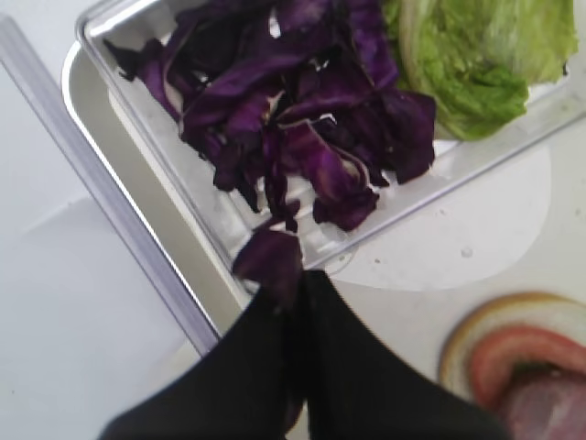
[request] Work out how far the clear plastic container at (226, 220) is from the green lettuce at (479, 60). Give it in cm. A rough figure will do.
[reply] 14
